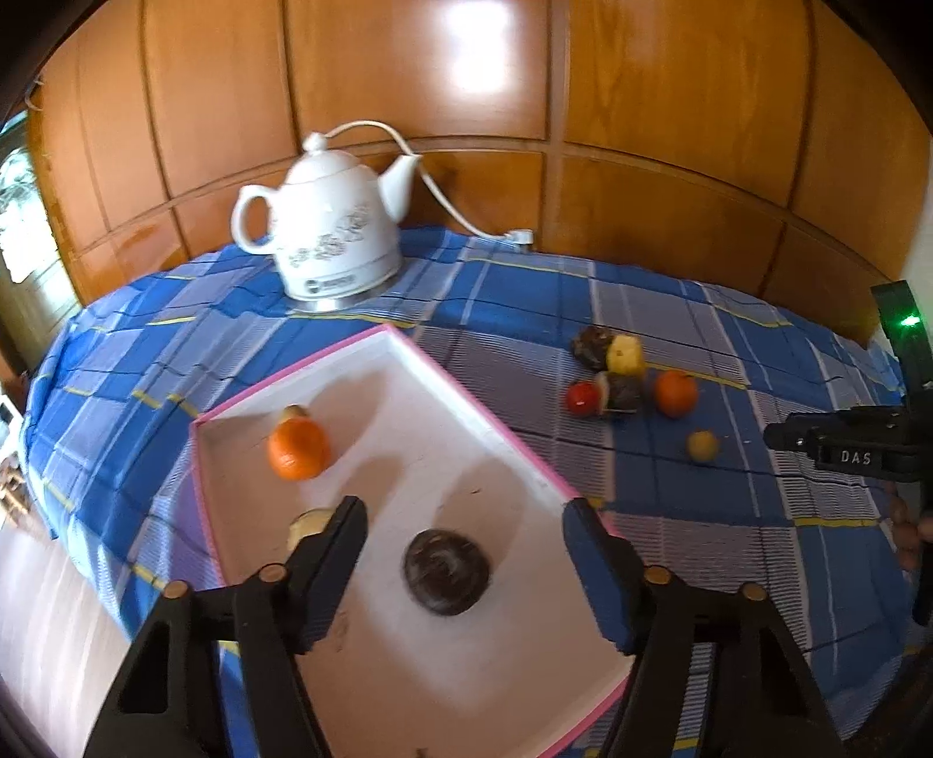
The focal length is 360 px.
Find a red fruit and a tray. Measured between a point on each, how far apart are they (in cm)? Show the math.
Red fruit: at (581, 398), depth: about 24.9 cm
Tray: at (510, 677), depth: about 14.0 cm
Difference in the image plane: about 15.4 cm
Depth difference = 24.9 - 14.0 = 10.9 cm
Straight-line distance = sqrt(difference in the image plane^2 + depth difference^2) = sqrt(15.4^2 + 10.9^2) = 18.9 cm
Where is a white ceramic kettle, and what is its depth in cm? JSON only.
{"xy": [335, 214], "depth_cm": 30.4}
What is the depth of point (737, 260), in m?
0.40
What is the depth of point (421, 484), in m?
0.22
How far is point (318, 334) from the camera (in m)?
0.34
